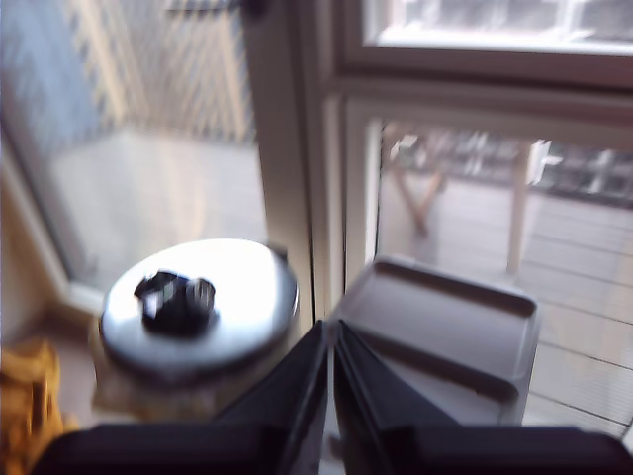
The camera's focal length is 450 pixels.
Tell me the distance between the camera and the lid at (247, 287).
720 millimeters
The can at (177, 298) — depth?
634 millimeters
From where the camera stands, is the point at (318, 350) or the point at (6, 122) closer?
the point at (318, 350)
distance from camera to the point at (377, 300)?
660 millimeters
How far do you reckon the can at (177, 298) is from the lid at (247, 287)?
120 millimeters
